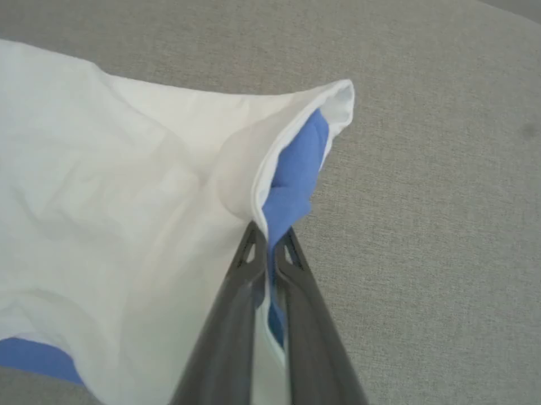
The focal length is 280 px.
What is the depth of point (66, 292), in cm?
16.3
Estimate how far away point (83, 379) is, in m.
0.157
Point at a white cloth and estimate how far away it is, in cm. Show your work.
Position in the image: (85, 175)
Edges: (80, 375), (123, 78)
Span in the image = √((123 − 80)² + (375 − 78)²) = 300 px
Actual span ≈ 19.0 cm
Distance = focal length × actual span ÷ span in the image = 280 × 19.0 ÷ 300 = 17.7 cm
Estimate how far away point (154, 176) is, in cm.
17.4
